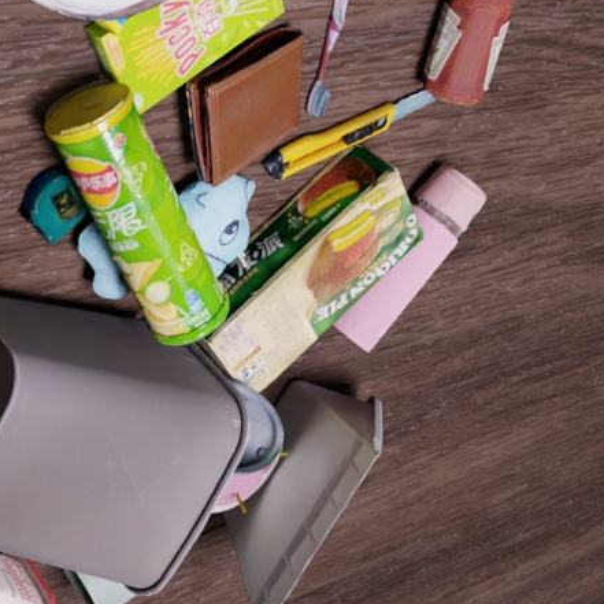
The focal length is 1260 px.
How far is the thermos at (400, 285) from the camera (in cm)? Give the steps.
Edges: (465, 175), (352, 342)
Actual size parallel to the image plane: about 20.4 cm
Size in pixels = sqrt((465 - 352)^2 + (342 - 175)^2) = 202 px
Distance from the camera = focal length * actual size / size in pixels = 1260 * 20.4 / 202 = 127.2 cm
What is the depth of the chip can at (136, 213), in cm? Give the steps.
Edges: (75, 89), (201, 338)
Actual size parallel to the image plane: about 21.9 cm
Size in pixels = sqrt((201 - 75)^2 + (338 - 89)^2) = 279 px
Distance from the camera = focal length * actual size / size in pixels = 1260 * 21.9 / 279 = 98.9 cm
